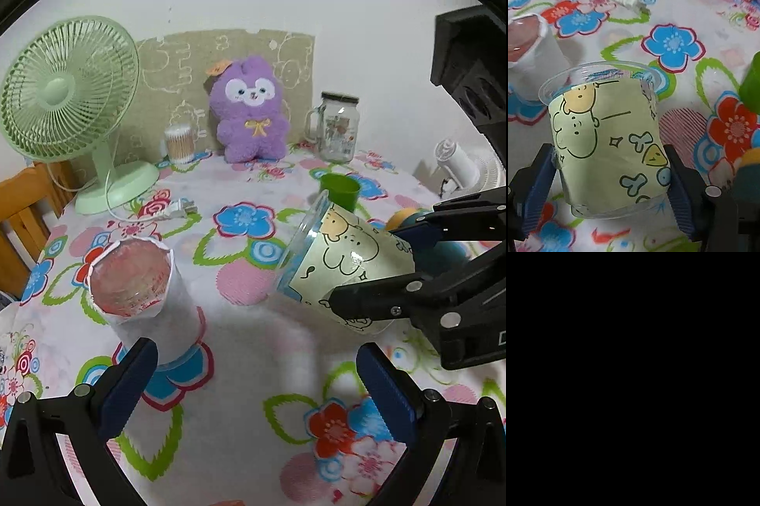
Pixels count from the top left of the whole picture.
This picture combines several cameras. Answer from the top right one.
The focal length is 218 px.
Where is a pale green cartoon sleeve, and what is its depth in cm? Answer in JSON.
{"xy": [606, 146], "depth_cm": 9.0}
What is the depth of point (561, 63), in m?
0.224
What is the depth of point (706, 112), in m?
0.198
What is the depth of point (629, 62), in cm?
24.5
